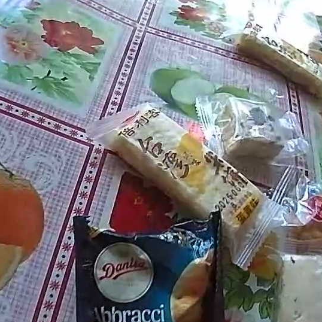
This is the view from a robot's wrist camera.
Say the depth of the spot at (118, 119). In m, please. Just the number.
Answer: 0.196
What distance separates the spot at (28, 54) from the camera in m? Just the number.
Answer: 0.205
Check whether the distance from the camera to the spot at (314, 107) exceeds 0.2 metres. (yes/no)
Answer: Yes
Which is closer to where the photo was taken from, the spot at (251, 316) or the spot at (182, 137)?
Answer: spot at (251, 316)
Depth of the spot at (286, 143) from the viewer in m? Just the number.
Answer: 0.213
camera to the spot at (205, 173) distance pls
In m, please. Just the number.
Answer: 0.175
